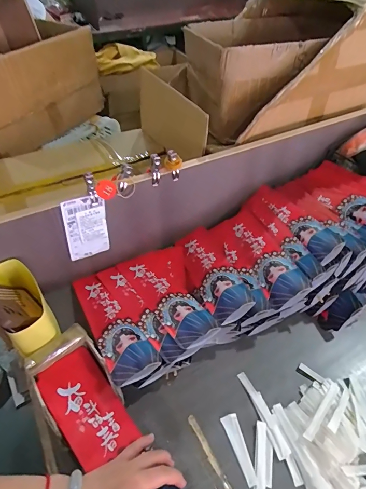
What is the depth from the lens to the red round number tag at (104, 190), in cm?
56.4
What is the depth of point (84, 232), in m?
0.592
